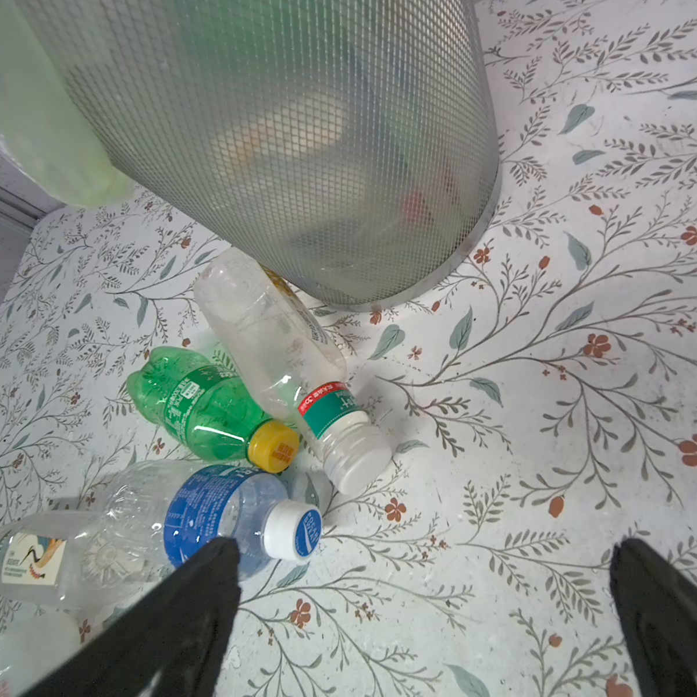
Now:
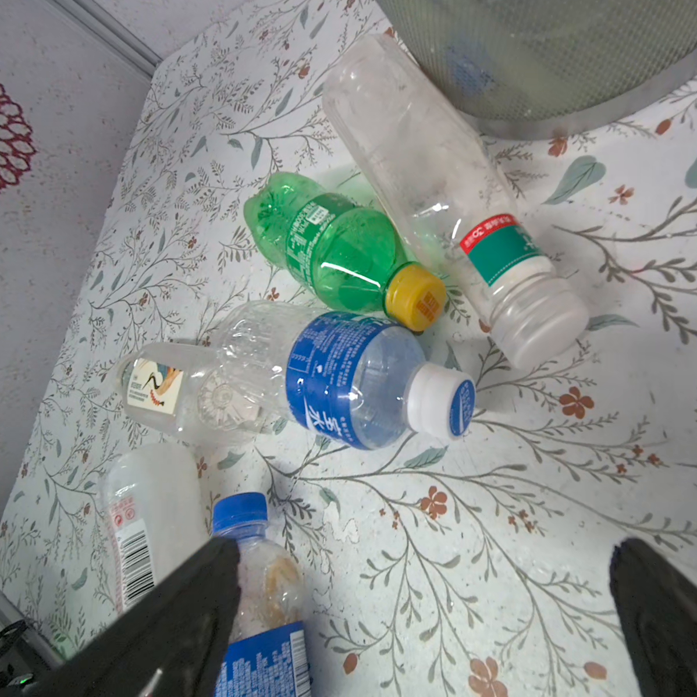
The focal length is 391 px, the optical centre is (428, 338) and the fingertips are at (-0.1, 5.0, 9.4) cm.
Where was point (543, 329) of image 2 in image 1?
[356, 463]
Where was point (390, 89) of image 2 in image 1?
[247, 292]
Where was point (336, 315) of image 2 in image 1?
[208, 470]
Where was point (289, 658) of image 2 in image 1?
out of view
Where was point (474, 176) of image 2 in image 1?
[308, 356]
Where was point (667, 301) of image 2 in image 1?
[444, 427]
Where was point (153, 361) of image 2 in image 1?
[33, 534]
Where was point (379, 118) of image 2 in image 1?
[238, 314]
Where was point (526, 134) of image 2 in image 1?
[354, 308]
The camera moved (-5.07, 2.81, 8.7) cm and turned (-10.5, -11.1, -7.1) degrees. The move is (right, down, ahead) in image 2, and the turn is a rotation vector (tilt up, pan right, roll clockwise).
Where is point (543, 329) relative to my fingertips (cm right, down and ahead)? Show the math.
In image 1: (356, 463)
Lens distortion: small
With the camera's turn undone = (356, 463) rotated by (10.5, 11.1, 7.1) degrees = (424, 381)
Parallax in x = 424 - 543 = -119 px
Pixels from centre = 424 - 428 = -4 px
Depth = (focal length · move right - pixels from centre · move ahead) / parallax = (391 · (-5.07) - (-4) · 8.7) / (-119) = (-1982.37 - (-34.8)) / (-119) = -1947.57 / (-119) = 16.4 cm
Right of the camera = (x - centre x) · depth / focal length = (543 - 428) · 16.4 / 391 = 4.8 cm
Down from the camera = (y - centre y) · depth / focal length = (329 - 338) · 16.4 / 391 = -0.4 cm
Offset = (right, down, depth) - fingertips = (4.8, -0.4, 16.4) - (-0.1, 5.0, 9.4) = (4.9, -5.4, 7.0) cm
Would the fingertips close on that exact spot? no
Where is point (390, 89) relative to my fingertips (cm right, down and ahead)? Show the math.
In image 1: (247, 292)
Lens distortion: small, but non-square pixels can throw off triangulation
Depth by eye ≈ 21.4 cm
Right of the camera ≈ -2.1 cm
Down from the camera ≈ -12.8 cm
Offset = (right, down, depth) - fingertips = (-2.1, -12.8, 21.4) - (-0.1, 5.0, 9.4) = (-2.0, -17.8, 12.0) cm
Would the fingertips close on that exact spot? no
